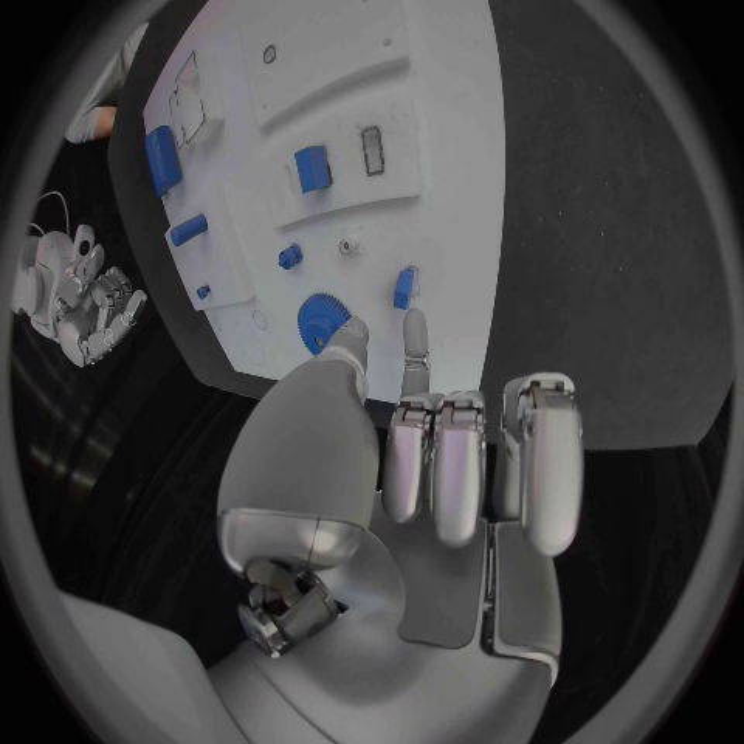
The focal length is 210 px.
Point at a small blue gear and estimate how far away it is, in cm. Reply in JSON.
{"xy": [318, 316], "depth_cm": 18.8}
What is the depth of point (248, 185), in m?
0.138
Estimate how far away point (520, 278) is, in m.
0.123
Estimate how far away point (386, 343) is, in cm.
19.2
